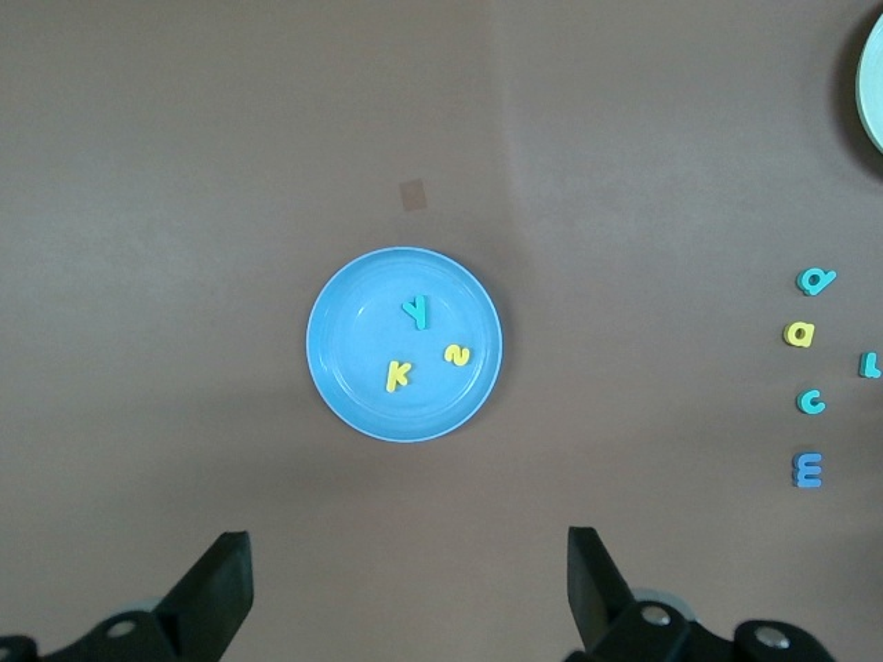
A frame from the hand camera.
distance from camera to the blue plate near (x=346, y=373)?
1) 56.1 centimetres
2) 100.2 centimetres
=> 1
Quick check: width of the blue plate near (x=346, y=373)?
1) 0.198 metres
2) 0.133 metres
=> 1
